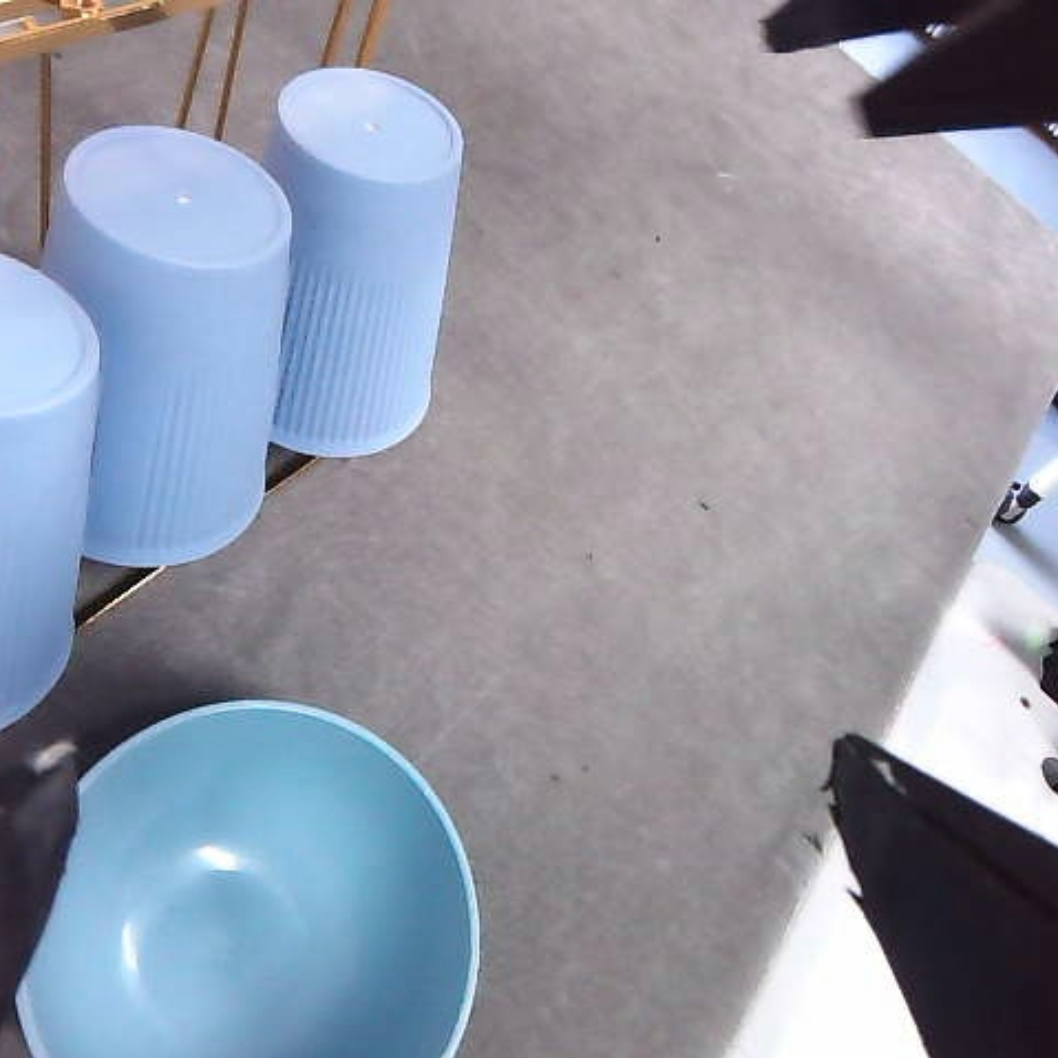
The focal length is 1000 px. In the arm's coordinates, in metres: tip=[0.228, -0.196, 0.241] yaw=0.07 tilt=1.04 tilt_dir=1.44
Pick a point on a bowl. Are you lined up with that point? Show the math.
Bowl: at (255, 886)
Where the gripper would land if lowered vertically: below the picture
Gap right in the picture ≈ 0.002 m
Gap up in the picture ≈ 0.050 m
Picture right, in the arm's axes = (cos(yaw), sin(yaw)) = (cos(0.07), sin(0.07)) = (0.998, 0.070)
Picture up, in the arm's axes = (-sin(yaw), cos(yaw)) = (-0.070, 0.998)
Move = gap right × picture right + gap up × picture up = 0.002 × (0.998, 0.070) + 0.050 × (-0.070, 0.998) = (-0.002, 0.050) m
Goal = tip + move = (0.228, -0.196) + (-0.002, 0.050) = (0.226, -0.146) m
Distance to move = √((-0.002)² + 0.050²) = 0.050 m
Lined up (within 0.02 m)? 0.050 ≥ 0.02, so no
